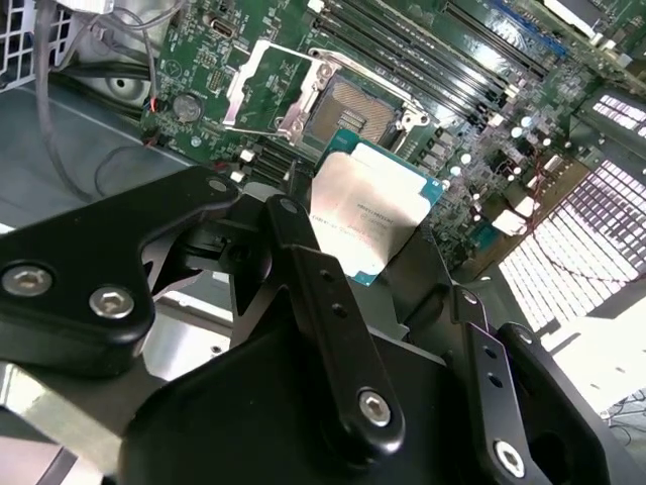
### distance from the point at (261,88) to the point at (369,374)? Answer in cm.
26.6 cm

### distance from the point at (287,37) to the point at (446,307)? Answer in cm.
23.0 cm

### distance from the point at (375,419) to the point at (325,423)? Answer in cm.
0.8 cm

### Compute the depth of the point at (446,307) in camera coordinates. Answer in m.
0.118 m

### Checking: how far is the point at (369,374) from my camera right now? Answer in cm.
6.9 cm

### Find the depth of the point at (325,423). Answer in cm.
6.2 cm

